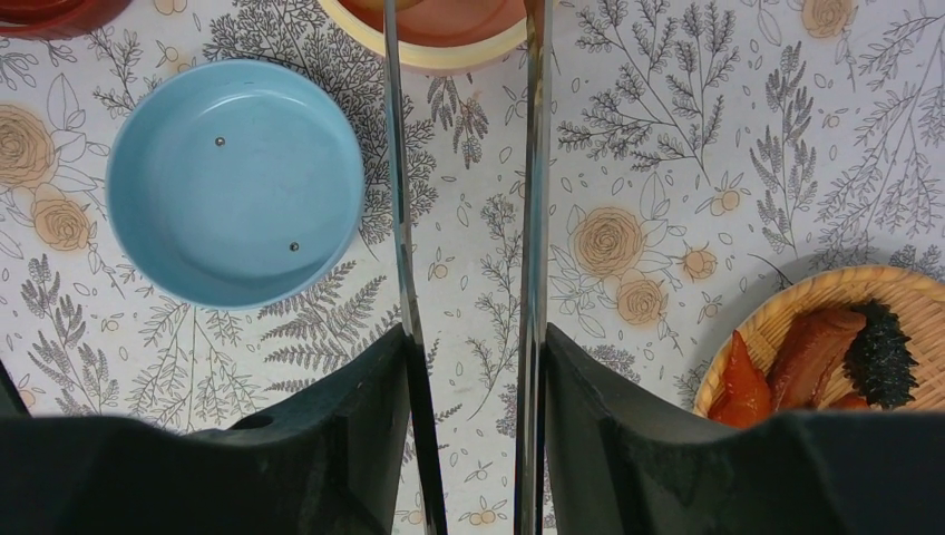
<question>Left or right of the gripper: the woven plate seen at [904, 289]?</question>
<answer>right</answer>
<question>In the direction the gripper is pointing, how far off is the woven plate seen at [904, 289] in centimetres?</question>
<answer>8.1 cm</answer>
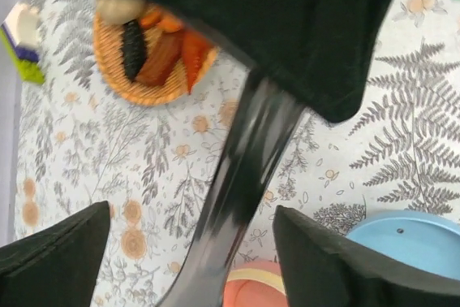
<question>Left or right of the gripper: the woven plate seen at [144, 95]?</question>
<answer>left</answer>
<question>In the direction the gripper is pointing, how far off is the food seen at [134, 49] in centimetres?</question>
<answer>27.6 cm</answer>
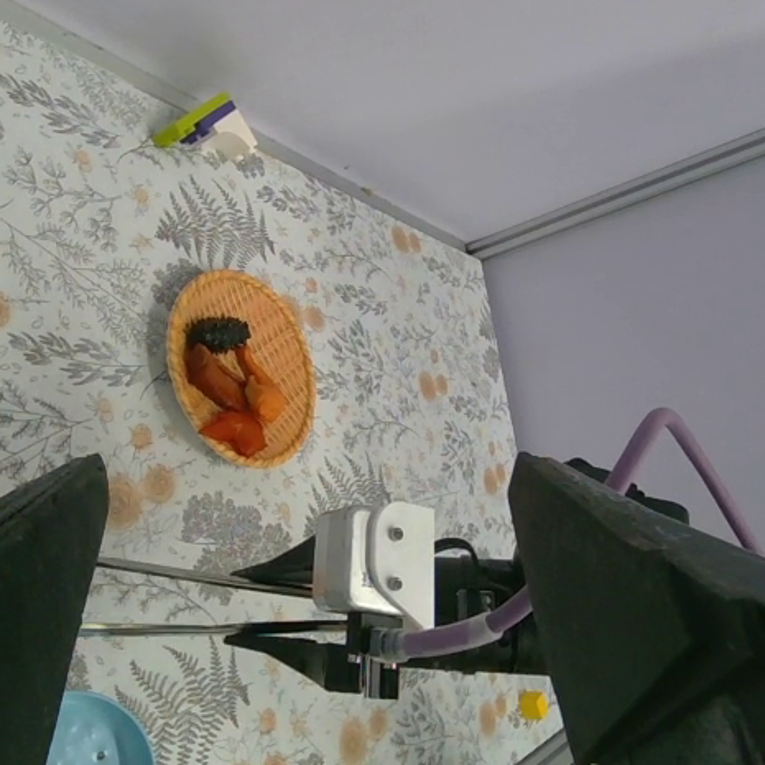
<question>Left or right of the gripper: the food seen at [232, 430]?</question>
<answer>left</answer>
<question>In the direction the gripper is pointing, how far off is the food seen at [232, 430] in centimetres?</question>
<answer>26.0 cm</answer>
